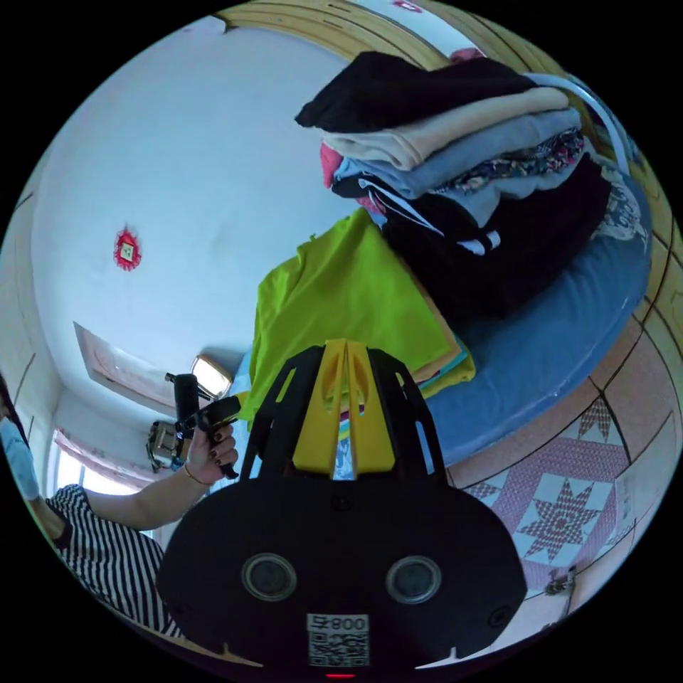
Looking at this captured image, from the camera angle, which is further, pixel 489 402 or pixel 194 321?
pixel 194 321

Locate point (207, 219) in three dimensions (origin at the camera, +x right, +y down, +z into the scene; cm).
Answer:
(-72.9, -67.4, 77.9)

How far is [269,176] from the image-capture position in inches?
28.06

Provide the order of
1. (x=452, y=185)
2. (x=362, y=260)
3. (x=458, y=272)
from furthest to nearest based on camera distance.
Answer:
(x=362, y=260) > (x=458, y=272) > (x=452, y=185)

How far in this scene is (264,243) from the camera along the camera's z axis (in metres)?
0.972

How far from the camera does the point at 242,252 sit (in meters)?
0.976

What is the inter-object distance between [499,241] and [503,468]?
0.799m

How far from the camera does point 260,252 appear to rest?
39.56 inches

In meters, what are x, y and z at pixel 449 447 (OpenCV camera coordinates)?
(0.184, 0.176, 0.295)

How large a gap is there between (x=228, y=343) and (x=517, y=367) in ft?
5.657

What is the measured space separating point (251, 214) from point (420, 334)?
107.4cm

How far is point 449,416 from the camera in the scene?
11.09 inches

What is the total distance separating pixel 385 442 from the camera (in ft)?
0.218

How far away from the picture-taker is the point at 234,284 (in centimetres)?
110.9

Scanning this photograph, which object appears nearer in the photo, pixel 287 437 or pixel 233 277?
pixel 287 437

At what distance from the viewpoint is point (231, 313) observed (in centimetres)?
126.5

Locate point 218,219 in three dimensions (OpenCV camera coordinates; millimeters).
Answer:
(-669, -670, 799)

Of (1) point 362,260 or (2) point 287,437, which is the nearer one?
(2) point 287,437

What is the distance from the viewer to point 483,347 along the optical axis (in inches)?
10.15

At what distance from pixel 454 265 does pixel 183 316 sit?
63.54 inches

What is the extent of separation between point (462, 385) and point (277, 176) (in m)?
1.114

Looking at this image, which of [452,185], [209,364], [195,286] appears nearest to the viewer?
[452,185]

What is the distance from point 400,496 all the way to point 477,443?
34.8 cm
